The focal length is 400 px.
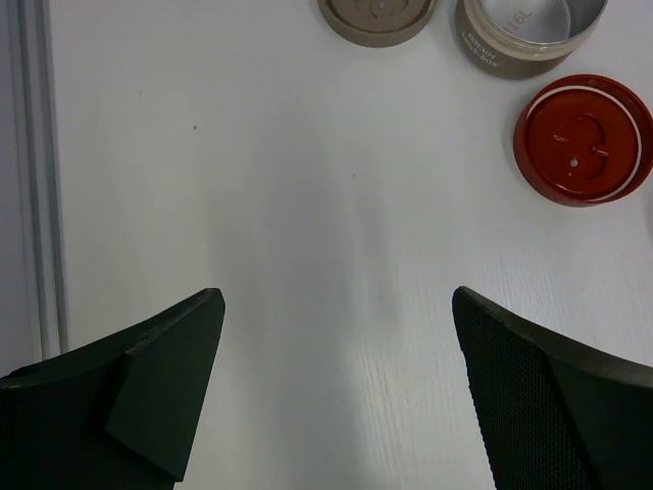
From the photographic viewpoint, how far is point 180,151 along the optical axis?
36.2 cm

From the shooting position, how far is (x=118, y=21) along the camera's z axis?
1.239ft

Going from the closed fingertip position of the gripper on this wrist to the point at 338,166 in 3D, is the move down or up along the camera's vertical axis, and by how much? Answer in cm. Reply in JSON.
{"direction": "up", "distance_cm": 9.0}

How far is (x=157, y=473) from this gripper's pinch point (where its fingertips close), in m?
0.077

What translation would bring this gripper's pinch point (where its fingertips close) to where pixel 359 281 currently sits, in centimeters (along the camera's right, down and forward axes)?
(2.3, 1.2, 19.7)

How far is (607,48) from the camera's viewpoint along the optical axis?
1.203 feet

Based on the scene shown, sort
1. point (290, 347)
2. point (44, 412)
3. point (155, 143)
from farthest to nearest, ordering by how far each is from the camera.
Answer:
1. point (155, 143)
2. point (290, 347)
3. point (44, 412)

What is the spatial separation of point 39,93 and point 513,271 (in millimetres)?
466

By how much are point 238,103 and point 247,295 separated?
176 mm

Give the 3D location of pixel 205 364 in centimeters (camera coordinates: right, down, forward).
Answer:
(-4.2, 3.9, 13.1)

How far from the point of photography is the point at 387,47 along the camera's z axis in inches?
14.58

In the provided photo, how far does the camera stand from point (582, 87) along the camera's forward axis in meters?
0.356

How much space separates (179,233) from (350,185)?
0.519 feet

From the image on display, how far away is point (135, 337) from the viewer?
9.6cm

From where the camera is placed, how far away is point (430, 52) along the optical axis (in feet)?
1.212

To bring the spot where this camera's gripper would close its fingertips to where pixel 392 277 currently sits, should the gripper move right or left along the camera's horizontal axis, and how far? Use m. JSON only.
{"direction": "right", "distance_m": 0.052}

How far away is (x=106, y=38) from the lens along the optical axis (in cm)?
37.6

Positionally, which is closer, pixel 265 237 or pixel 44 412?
pixel 44 412

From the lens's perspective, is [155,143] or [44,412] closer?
[44,412]

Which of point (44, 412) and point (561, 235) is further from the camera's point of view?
point (561, 235)

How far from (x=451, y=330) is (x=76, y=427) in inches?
12.31

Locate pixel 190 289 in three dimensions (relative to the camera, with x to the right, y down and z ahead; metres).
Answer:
(-0.123, 0.038, 0.347)

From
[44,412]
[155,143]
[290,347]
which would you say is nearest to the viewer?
[44,412]

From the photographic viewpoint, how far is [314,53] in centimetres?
37.1

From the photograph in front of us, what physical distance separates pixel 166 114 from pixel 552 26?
365 mm

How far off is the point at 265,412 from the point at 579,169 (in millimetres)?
345

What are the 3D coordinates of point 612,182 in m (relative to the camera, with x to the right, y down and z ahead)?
(0.247, -0.056, 0.346)
